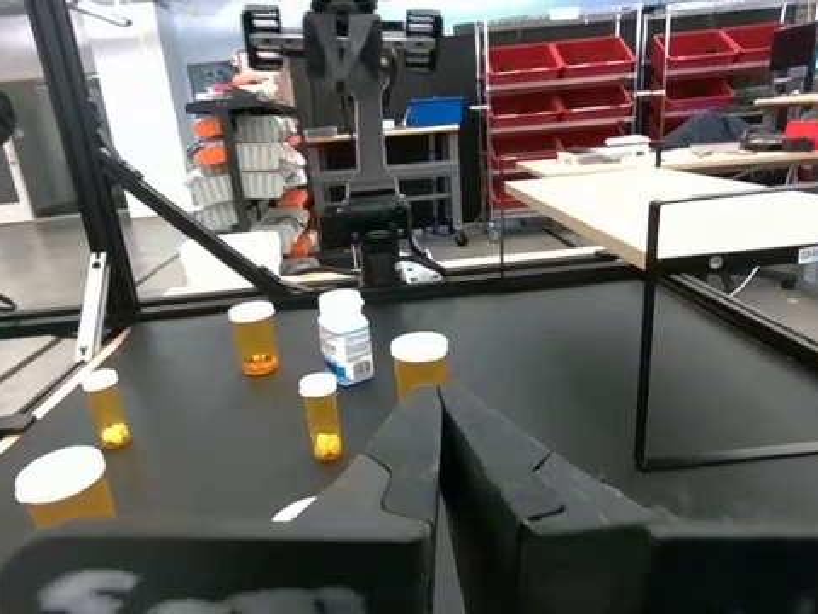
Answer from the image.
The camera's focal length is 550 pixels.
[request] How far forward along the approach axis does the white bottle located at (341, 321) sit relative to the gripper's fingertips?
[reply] approximately 380 mm
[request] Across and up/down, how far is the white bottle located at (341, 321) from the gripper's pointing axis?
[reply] left by 48 mm, down by 135 mm
